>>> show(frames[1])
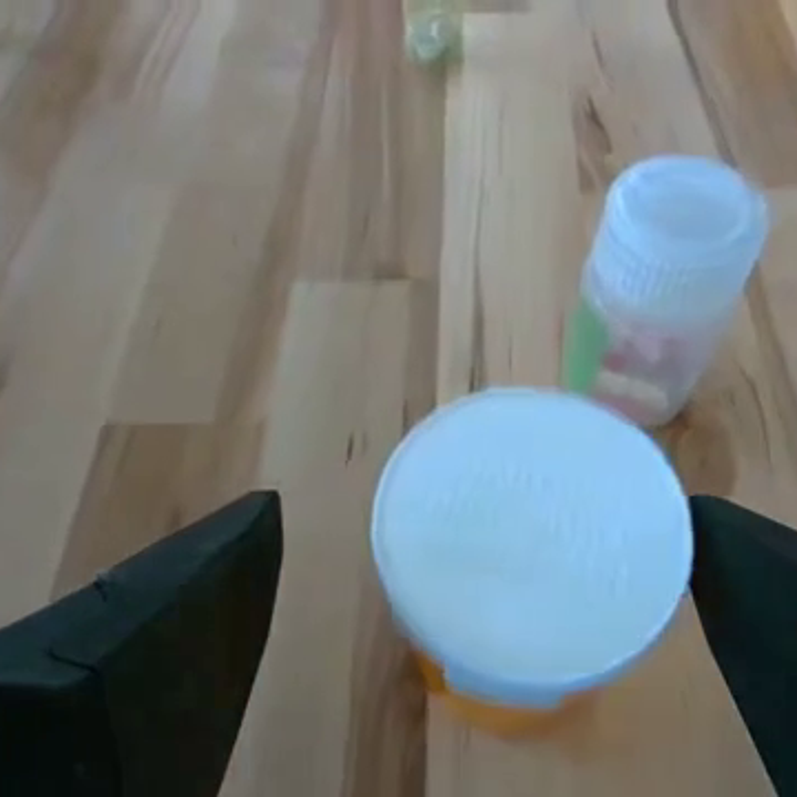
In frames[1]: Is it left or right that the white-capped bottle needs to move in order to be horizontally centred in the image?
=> left
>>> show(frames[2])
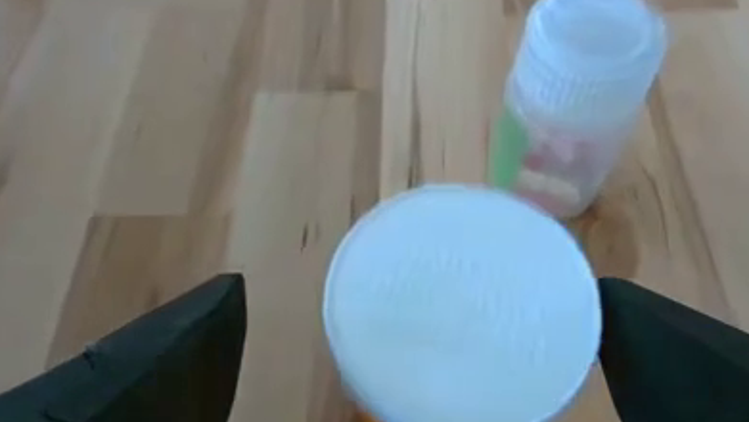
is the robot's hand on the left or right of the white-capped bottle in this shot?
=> left
